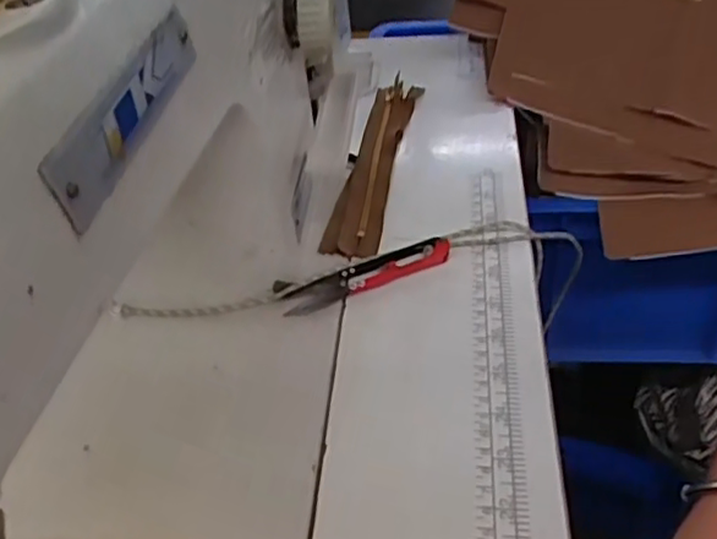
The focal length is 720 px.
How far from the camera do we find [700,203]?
1.840ft

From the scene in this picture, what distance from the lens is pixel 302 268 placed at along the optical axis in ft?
1.395

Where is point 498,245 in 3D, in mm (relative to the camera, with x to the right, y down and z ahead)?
(87, -15, 443)

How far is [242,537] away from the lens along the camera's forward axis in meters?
0.317

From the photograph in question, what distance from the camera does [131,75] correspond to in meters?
0.228

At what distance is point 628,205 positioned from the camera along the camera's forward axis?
0.566 m

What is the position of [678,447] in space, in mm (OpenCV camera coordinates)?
(327, 182, 730)

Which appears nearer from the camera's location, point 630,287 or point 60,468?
point 60,468

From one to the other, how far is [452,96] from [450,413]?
0.303 metres

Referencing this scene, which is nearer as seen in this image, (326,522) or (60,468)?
(326,522)

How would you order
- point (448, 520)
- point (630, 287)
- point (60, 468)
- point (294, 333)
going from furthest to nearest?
point (630, 287), point (294, 333), point (60, 468), point (448, 520)

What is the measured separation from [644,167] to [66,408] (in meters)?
0.450

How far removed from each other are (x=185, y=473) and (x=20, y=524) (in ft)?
0.251

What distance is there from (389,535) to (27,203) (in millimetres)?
210

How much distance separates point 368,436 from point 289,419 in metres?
0.045

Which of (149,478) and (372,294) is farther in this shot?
(372,294)

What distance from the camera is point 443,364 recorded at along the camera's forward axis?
376 millimetres

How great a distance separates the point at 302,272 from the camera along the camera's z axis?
0.423 meters

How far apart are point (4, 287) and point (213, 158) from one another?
0.179m

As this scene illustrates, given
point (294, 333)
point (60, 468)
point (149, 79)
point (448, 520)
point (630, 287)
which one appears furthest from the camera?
point (630, 287)

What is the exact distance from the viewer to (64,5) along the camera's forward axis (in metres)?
0.208

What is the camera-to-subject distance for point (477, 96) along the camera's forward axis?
56.4 centimetres

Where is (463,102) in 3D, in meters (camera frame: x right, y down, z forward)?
(0.082, -0.131, 0.561)
